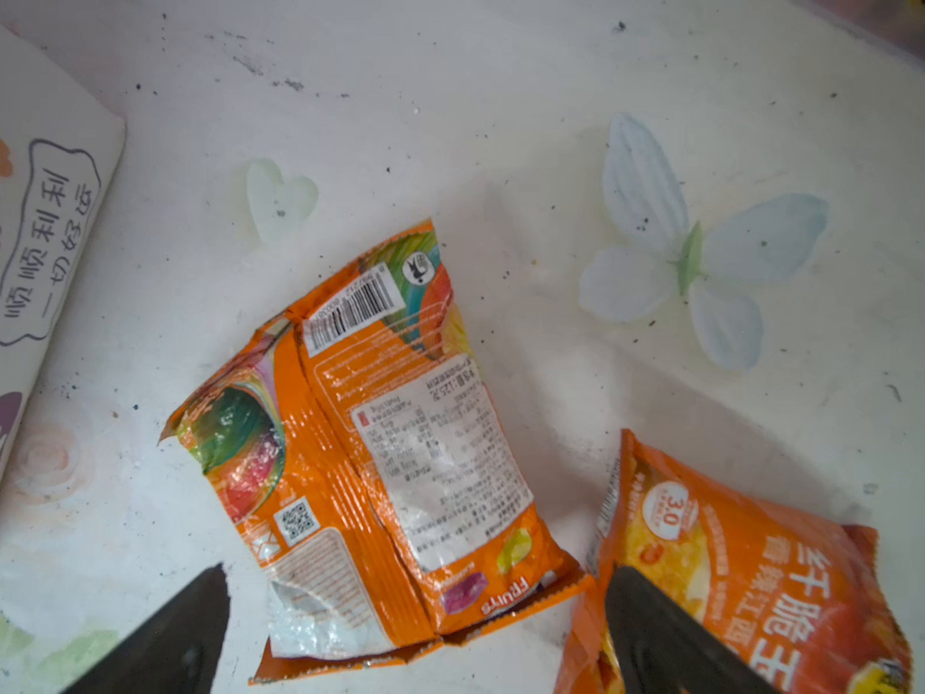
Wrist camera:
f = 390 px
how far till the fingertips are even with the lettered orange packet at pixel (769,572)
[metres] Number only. 0.032
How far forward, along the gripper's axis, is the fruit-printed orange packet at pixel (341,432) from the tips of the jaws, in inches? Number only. 1.6
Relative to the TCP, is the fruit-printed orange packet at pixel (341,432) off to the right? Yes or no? No.
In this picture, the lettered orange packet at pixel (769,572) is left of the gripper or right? right
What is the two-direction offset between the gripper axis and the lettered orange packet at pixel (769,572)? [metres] right by 0.130, down by 0.038
